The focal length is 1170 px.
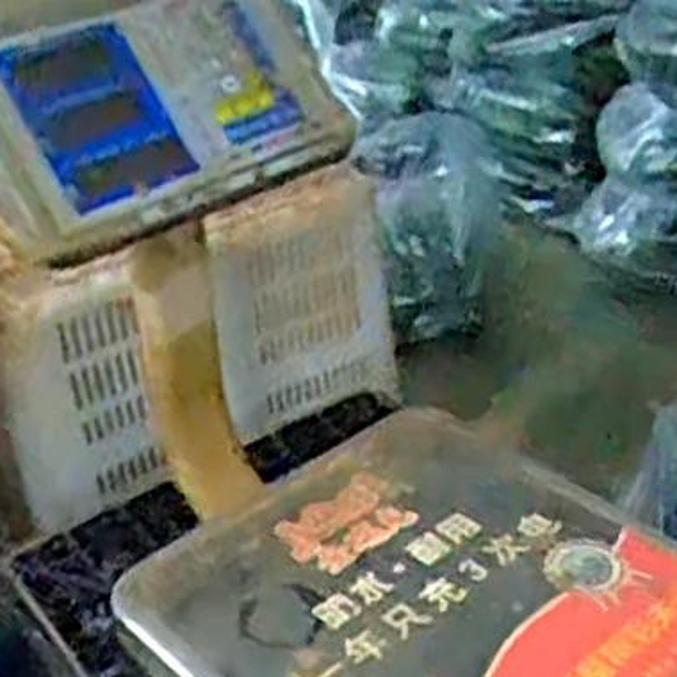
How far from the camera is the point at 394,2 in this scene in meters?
2.125

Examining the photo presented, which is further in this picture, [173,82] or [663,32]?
[663,32]

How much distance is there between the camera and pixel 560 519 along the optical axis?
0.783 metres

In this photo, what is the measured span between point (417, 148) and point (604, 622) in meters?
1.083

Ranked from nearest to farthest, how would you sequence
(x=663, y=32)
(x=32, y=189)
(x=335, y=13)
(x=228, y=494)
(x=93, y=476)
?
(x=32, y=189) → (x=228, y=494) → (x=93, y=476) → (x=663, y=32) → (x=335, y=13)

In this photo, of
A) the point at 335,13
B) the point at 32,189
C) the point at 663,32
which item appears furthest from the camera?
the point at 335,13

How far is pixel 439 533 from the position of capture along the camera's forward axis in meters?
0.788

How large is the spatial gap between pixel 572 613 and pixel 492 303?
97.2 centimetres

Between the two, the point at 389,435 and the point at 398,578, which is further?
the point at 389,435

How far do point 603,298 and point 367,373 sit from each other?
1.804ft

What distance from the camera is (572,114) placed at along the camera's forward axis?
67.85 inches

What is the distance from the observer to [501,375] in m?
1.708

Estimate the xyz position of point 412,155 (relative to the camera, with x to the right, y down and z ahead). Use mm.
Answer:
(107, -263, 1707)

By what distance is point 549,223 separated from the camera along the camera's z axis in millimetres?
1723

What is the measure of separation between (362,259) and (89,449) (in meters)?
0.321

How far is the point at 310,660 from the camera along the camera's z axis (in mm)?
698

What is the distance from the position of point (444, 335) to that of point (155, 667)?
990 mm

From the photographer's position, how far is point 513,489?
0.868m

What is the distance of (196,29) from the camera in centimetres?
76.0

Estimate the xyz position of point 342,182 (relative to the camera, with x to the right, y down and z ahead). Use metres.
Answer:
(0.004, -0.145, 1.106)

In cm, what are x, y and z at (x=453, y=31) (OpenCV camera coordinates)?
(18.4, -49.0, 189.1)

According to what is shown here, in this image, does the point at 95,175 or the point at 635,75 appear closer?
the point at 95,175

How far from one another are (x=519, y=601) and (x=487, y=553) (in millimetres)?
46
